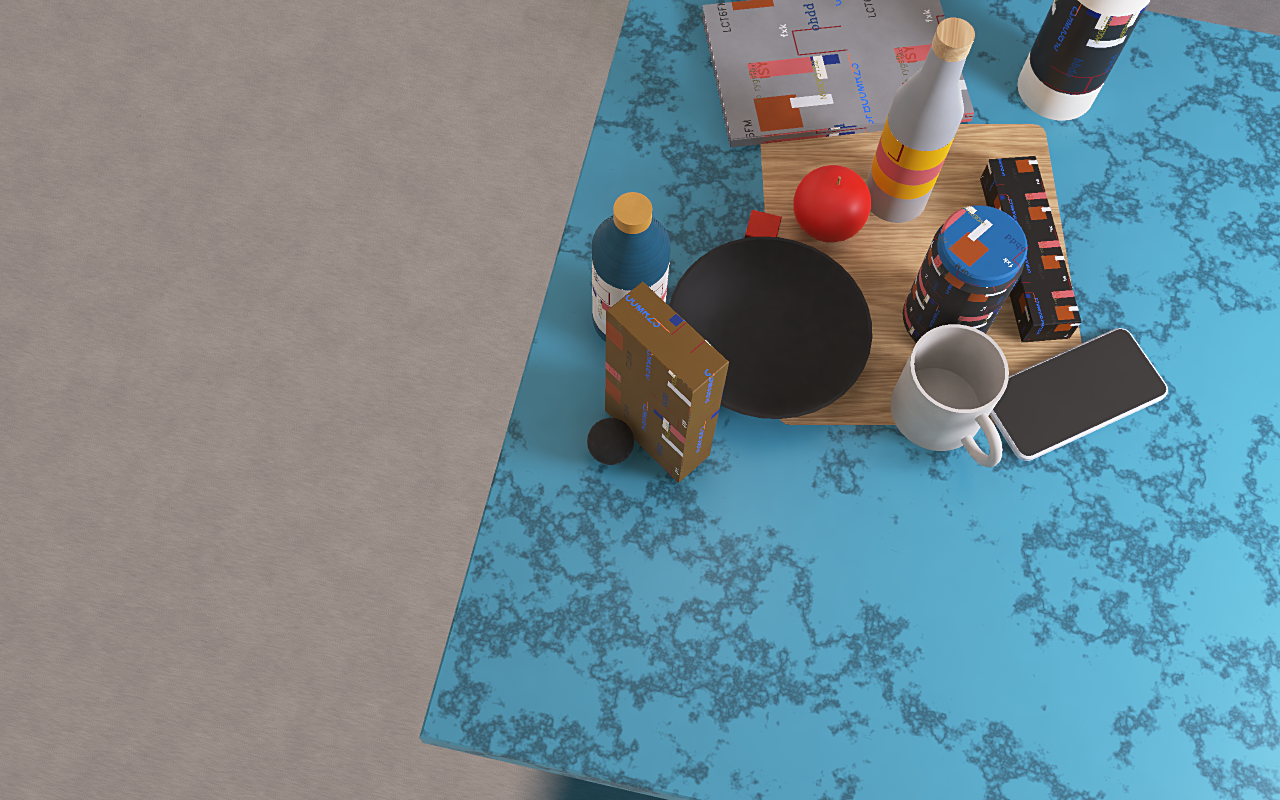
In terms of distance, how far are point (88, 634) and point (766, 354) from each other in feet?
3.591

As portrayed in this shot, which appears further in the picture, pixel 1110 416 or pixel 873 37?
pixel 873 37

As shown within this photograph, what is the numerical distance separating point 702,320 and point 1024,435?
0.971ft

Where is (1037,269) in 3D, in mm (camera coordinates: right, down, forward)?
(354, -116, 1168)

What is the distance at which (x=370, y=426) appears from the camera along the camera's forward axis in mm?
1887

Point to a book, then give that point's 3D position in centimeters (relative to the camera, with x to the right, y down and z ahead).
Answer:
(816, 64), at (17.3, -32.8, 128.2)

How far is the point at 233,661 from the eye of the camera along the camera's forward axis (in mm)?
1743

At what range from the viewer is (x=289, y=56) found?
7.062 feet

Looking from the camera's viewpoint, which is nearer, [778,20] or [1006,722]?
[1006,722]

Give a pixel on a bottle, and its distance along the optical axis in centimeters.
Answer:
(920,127), 109.5 centimeters

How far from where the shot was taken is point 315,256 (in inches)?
78.73

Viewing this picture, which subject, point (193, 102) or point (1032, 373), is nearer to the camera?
point (1032, 373)

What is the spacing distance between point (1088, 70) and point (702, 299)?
420 mm

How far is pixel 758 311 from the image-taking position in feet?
3.861

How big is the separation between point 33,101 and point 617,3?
3.152 feet

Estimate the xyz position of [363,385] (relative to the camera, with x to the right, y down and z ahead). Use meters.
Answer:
(-0.404, -0.021, 1.914)

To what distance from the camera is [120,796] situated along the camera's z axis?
166.9 centimetres

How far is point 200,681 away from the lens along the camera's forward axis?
1.731 metres

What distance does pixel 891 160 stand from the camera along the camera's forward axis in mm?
1149
